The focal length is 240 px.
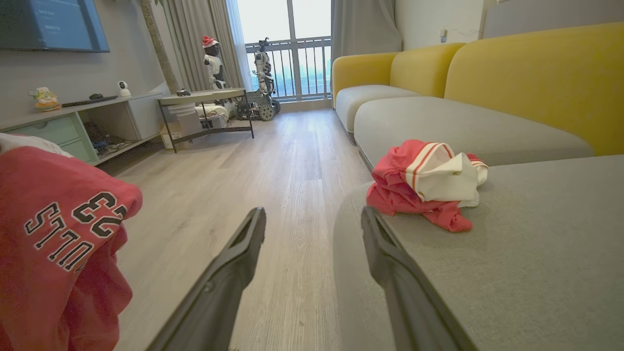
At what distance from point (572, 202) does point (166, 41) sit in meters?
3.70

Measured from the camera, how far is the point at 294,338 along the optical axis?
1.926ft

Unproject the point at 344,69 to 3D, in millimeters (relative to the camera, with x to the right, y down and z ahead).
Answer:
(384, -1200, 2749)

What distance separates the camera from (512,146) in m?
0.67

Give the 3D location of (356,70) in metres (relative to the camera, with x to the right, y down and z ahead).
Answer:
(0.514, -1.181, 2.731)

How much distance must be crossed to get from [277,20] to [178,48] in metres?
1.41

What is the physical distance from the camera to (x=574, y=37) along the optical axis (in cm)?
77.8

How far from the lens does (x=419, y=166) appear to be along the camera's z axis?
32.0cm

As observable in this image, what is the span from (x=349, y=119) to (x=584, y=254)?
67.55 inches

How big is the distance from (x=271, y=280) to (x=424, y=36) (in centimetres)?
278.7

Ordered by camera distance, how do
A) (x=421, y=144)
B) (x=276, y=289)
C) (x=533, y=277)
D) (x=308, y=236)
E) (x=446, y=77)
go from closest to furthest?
(x=533, y=277) < (x=421, y=144) < (x=276, y=289) < (x=308, y=236) < (x=446, y=77)

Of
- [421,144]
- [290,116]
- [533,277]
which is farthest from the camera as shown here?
[290,116]

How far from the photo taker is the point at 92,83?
197.0cm

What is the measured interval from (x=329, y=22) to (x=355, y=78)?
1.29 meters

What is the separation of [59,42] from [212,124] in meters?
1.39

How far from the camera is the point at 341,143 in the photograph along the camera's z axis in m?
1.98

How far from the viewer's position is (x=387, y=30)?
10.354ft

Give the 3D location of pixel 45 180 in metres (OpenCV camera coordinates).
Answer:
(-0.201, 0.003, 0.176)

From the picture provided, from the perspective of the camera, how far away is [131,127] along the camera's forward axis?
1.94 metres

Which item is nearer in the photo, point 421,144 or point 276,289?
point 421,144

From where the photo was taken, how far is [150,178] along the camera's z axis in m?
1.69

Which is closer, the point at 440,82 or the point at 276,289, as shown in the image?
the point at 276,289

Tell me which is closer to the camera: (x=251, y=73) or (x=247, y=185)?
(x=247, y=185)
